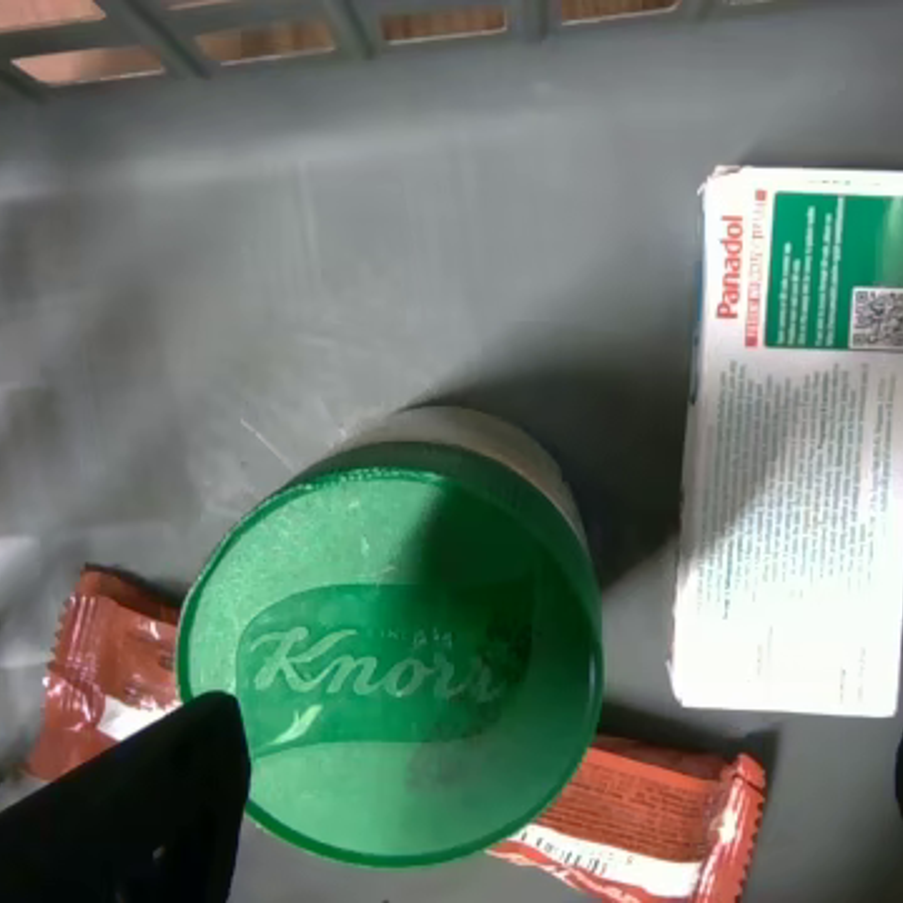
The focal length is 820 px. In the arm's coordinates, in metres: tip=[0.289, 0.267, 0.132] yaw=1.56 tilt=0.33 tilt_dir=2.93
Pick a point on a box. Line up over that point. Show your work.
Box: at (821, 237)
Going straight down, the gripper lands at: (548, 648)
Offset right in the picture ≈ 0.062 m
Offset up in the picture ≈ 0.070 m
Picture right, in the arm's axes = (cos(yaw), sin(yaw)) = (cos(1.56), sin(1.56)) = (0.011, 1.000)
Picture up, in the arm's axes = (-sin(yaw), cos(yaw)) = (-1.000, 0.011)
Move = offset right × picture right + offset up × picture up = 0.062 × (0.011, 1.000) + 0.070 × (-1.000, 0.011) = (-0.069, 0.063) m
Target = tip + move = (0.289, 0.267) + (-0.069, 0.063) = (0.220, 0.330) m
Distance to move = √((-0.069)² + 0.063²) = 0.093 m
Lined up before the move (within 0.02 m)? 0.093 ≥ 0.02, so no
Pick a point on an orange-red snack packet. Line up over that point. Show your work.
Orange-red snack packet: at (643, 836)
Going straight down, the gripper lands at: (548, 648)
Offset right in the picture ≈ 0.027 m
Offset up in the picture ≈ -0.072 m
Picture right, in the arm's axes = (cos(yaw), sin(yaw)) = (cos(1.56), sin(1.56)) = (0.011, 1.000)
Picture up, in the arm's axes = (-sin(yaw), cos(yaw)) = (-1.000, 0.011)
Move = offset right × picture right + offset up × picture up = 0.027 × (0.011, 1.000) + (-0.072) × (-1.000, 0.011) = (0.072, 0.026) m
Target = tip + move = (0.289, 0.267) + (0.072, 0.026) = (0.361, 0.293) m
Distance to move = √(0.072² + 0.026²) = 0.077 m
Lined up before the move (within 0.02 m)? 0.077 ≥ 0.02, so no
